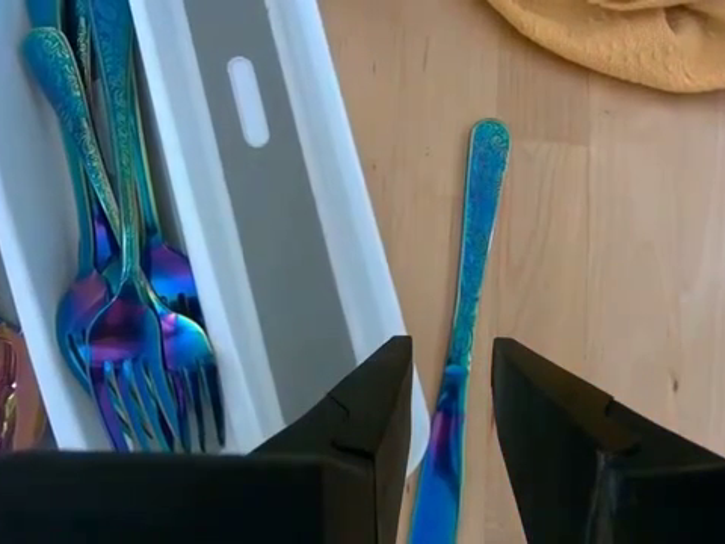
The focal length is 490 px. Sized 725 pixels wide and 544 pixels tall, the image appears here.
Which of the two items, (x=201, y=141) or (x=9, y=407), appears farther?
(x=201, y=141)

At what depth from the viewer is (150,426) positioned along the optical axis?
0.610 ft

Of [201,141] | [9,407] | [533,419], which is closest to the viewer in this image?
[533,419]

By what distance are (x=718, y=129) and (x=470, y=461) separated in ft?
0.693

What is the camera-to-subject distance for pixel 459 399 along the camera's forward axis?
215mm

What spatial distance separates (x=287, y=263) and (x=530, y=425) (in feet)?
0.496

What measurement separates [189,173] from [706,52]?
0.247 m

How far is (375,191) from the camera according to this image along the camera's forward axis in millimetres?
226

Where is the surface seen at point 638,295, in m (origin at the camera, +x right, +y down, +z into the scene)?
(0.134, 0.011, 0.229)

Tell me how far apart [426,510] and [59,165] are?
0.208 meters

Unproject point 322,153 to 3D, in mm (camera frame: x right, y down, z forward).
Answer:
(-16, -48, 202)

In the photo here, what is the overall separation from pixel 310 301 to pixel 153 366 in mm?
66

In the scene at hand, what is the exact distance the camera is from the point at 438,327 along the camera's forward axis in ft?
0.724

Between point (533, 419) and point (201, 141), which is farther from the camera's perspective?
point (201, 141)

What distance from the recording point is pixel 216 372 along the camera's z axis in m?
0.186

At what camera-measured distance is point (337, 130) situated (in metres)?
0.179

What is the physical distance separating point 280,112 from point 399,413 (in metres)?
0.174

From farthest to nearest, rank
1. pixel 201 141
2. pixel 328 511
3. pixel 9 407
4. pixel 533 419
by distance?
pixel 201 141, pixel 9 407, pixel 533 419, pixel 328 511

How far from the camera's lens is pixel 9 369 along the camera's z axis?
0.606ft

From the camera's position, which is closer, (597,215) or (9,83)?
(9,83)

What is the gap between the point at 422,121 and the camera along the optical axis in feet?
0.759

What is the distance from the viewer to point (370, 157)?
227mm

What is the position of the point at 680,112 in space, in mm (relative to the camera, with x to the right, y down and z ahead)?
(164, -82, 241)
